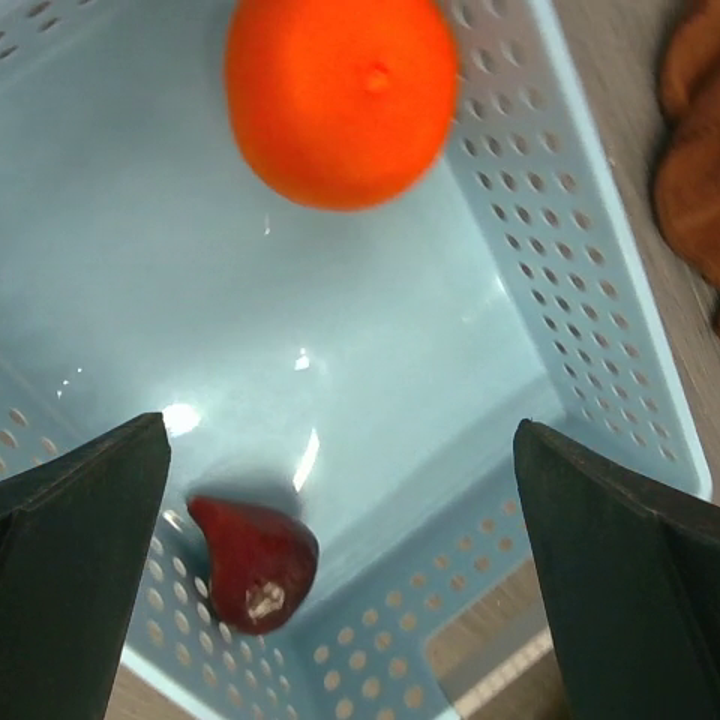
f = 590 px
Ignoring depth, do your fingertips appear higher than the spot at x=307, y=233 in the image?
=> No.
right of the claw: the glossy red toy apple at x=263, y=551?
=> No.
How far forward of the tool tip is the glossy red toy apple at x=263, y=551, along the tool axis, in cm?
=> 0.9cm.
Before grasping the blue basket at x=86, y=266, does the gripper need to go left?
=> Yes.
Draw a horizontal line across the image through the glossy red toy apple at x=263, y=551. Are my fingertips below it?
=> No.
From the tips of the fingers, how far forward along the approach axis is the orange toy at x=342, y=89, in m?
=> 0.087m.
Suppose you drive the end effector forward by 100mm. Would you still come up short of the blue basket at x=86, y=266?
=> No.
